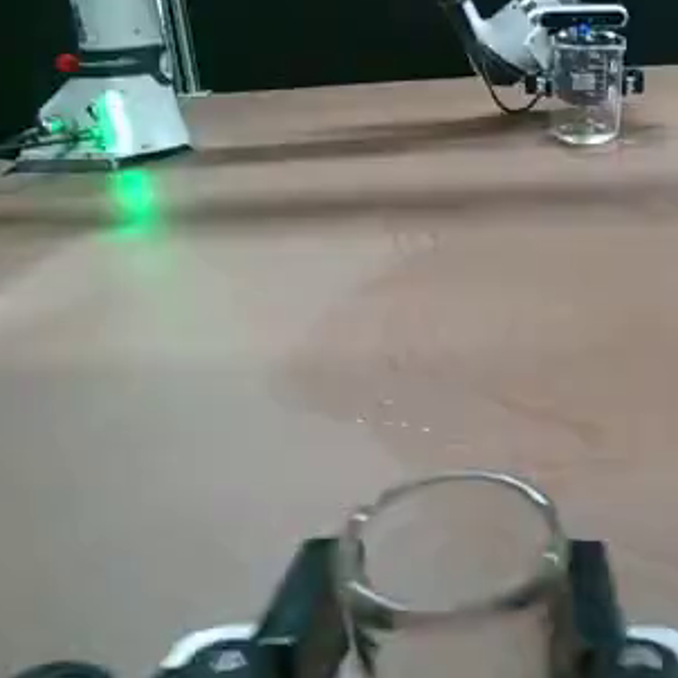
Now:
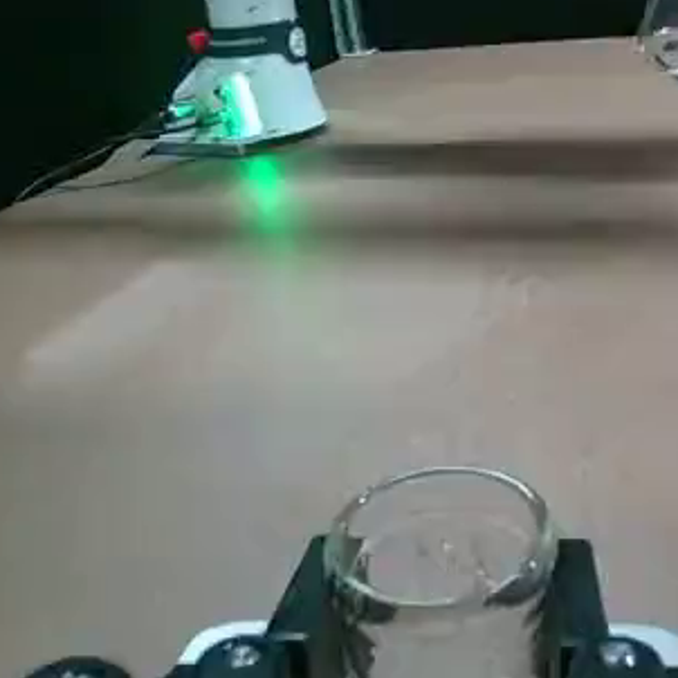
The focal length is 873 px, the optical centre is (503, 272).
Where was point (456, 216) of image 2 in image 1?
[347, 199]
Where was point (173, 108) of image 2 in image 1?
[45, 124]
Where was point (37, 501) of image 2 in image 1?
[56, 388]
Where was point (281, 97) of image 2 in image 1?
[151, 116]
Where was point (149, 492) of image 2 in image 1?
[159, 373]
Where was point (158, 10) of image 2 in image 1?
[14, 37]
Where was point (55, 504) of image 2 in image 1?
[74, 388]
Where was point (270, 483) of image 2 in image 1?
[264, 358]
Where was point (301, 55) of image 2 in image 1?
[168, 78]
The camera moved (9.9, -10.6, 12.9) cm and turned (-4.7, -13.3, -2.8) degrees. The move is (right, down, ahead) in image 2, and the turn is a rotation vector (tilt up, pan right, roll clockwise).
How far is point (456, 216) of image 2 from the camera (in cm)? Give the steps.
Match in image 1: (347, 199)
Lens distortion: small
Corrected for the turn = (347, 199) rotated by (4.7, 13.3, 2.8) degrees = (556, 125)
Disparity in x = 556 - 456 = 100 px
Pixels from centre = 556 - 503 = 53 px
Depth = (focal length * move right - pixels from centre * move ahead) / disparity = (873 * 9.9 - 53 * 12.9) / 100 = (8642.7 - 683.7) / 100 = 7959 / 100 = 79.6 cm
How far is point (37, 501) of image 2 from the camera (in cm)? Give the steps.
Match in image 1: (56, 388)
Lens distortion: small
Corrected for the turn = (56, 388) rotated by (4.7, 13.3, 2.8) degrees = (287, 294)
Disparity in x = 287 - 37 = 250 px
Pixels from centre = 287 - 503 = -216 px
Depth = (focal length * move right - pixels from centre * move ahead) / disparity = (873 * 9.9 - (-216) * 12.9) / 250 = (8642.7 - (-2786.4)) / 250 = 11429.1 / 250 = 45.7 cm
